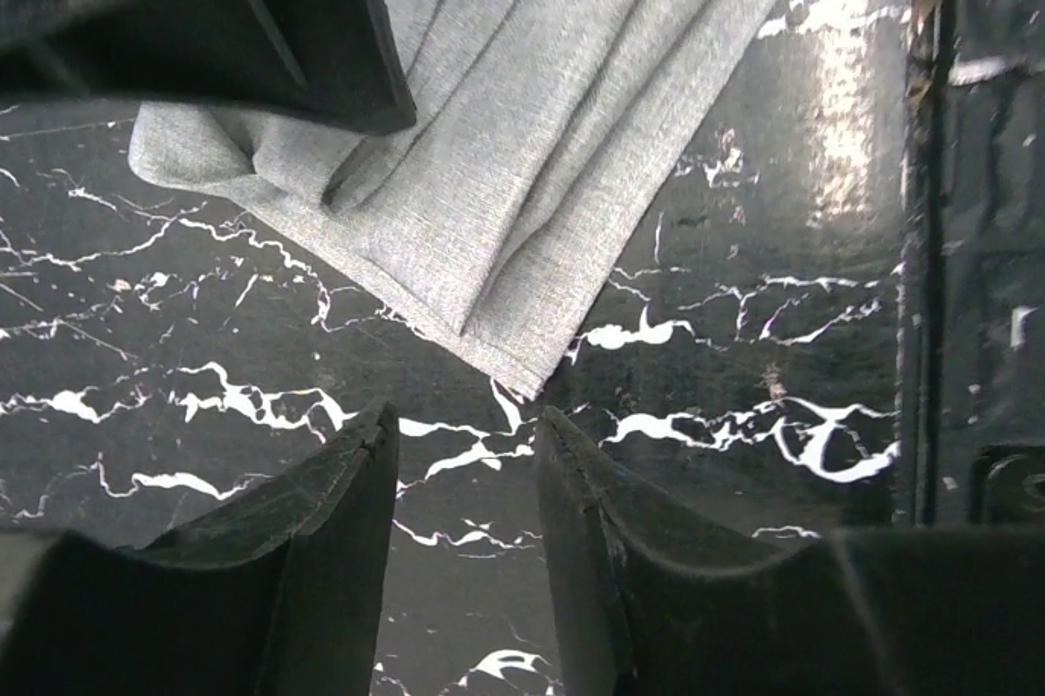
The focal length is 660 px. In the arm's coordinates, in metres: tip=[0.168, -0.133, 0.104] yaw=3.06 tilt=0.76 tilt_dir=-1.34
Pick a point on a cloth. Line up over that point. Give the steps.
Cloth: pixel (474, 213)
Where the gripper would land: (540, 347)
Gap right in the picture ≈ -0.017 m
Gap up in the picture ≈ 0.047 m
Picture right, in the arm's axes = (cos(yaw), sin(yaw)) = (cos(3.06), sin(3.06)) = (-0.997, 0.082)
Picture up, in the arm's axes = (-sin(yaw), cos(yaw)) = (-0.082, -0.997)
Move = gap right × picture right + gap up × picture up = -0.017 × (-0.997, 0.082) + 0.047 × (-0.082, -0.997) = (0.013, -0.048) m
Target = tip + move = (0.168, -0.133) + (0.013, -0.048) = (0.181, -0.181) m
Length of the move = √(0.013² + (-0.048)²) = 0.050 m
Already lined up (within 0.02 m)? 0.050 ≥ 0.02, so no
